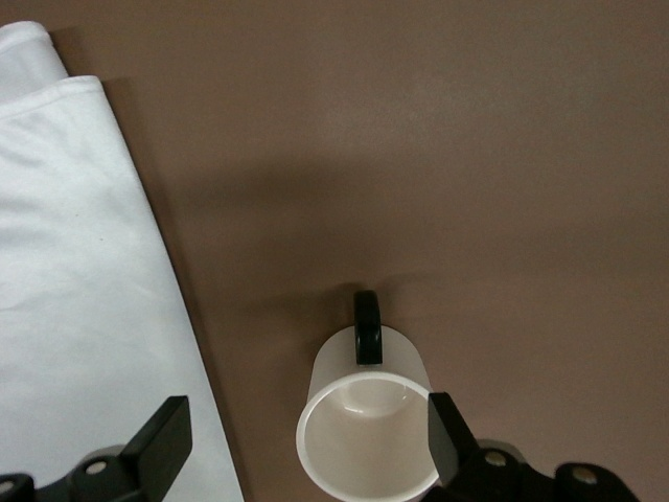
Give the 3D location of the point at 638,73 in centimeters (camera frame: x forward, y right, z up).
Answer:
(26.7, 20.1, 11.9)

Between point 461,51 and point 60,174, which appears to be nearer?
point 461,51

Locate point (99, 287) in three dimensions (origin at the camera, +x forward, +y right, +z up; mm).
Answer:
(317, -187, -27)

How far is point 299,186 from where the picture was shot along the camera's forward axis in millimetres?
294

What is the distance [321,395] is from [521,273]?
17.4 centimetres

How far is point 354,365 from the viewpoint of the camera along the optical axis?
0.253 metres

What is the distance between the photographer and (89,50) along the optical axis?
0.908ft

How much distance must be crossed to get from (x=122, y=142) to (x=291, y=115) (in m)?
0.122

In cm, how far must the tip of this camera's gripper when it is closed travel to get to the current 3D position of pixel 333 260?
15.3

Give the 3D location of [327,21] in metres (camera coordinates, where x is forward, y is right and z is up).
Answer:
(0.267, -0.006, 0.154)

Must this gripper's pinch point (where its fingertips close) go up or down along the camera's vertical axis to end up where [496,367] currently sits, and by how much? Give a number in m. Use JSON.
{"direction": "down", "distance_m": 0.032}

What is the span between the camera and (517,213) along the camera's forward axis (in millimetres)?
293

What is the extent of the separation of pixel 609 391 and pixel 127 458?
0.354m

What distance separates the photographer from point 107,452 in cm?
11.1

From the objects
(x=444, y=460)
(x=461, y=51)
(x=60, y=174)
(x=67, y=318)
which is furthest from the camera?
(x=67, y=318)

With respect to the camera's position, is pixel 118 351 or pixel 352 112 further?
pixel 118 351

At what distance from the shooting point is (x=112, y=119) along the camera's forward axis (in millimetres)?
282

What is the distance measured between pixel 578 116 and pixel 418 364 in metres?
0.203

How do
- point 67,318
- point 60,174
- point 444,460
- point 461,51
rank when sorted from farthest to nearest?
1. point 67,318
2. point 60,174
3. point 461,51
4. point 444,460

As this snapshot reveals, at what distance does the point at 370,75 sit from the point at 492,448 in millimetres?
240

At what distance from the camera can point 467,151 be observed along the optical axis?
284mm

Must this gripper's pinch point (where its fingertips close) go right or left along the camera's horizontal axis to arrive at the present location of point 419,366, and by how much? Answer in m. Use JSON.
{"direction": "right", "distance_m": 0.069}

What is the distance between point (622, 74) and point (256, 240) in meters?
0.277

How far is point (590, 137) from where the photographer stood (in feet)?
0.913

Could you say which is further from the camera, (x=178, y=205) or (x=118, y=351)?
(x=118, y=351)

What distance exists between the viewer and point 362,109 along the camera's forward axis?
0.280 meters

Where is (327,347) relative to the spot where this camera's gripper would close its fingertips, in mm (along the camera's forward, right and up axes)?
(137, 4, -11)
